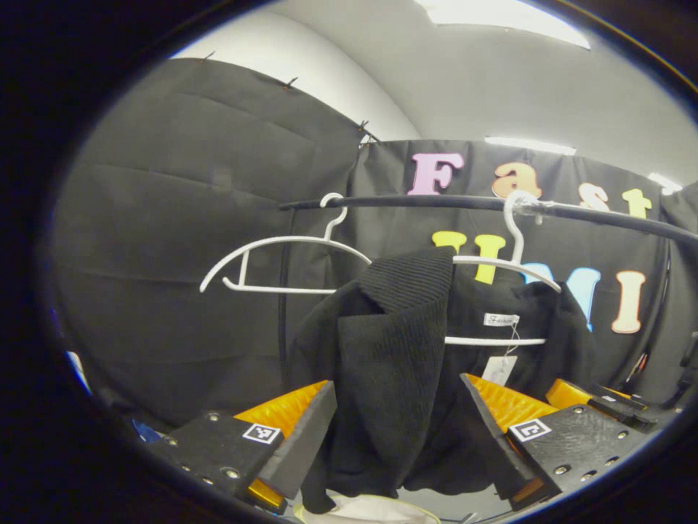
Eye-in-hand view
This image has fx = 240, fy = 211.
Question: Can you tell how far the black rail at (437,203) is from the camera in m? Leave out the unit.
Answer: 0.262

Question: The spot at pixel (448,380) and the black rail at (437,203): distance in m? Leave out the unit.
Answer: 0.250

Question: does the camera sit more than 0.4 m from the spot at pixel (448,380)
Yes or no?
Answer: No

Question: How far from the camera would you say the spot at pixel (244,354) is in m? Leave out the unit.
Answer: 0.863

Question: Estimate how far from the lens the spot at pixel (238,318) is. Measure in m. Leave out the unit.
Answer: 0.856

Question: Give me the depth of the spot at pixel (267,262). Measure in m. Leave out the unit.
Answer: 0.947

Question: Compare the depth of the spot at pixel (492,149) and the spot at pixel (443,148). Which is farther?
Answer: spot at pixel (443,148)

